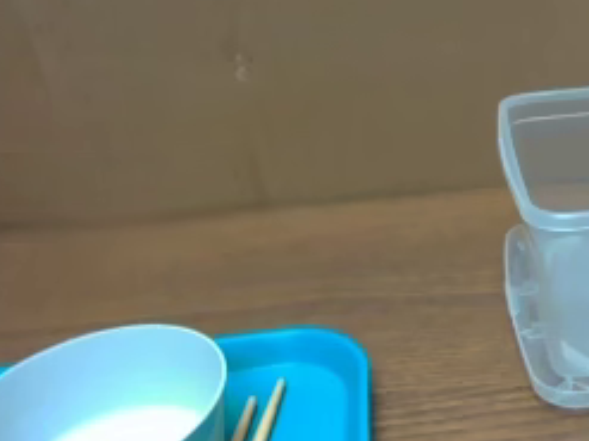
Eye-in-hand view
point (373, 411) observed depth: 402 millimetres
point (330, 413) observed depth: 401 millimetres
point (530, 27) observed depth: 569 millimetres
